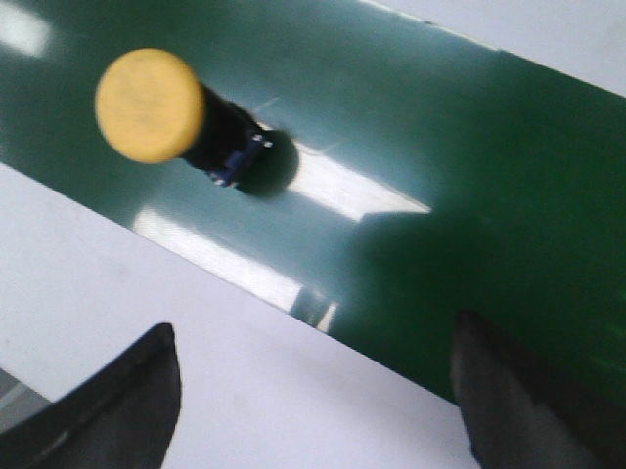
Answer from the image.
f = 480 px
Operator: How much space is there between your fingertips and the yellow button?
Robot: 88 millimetres
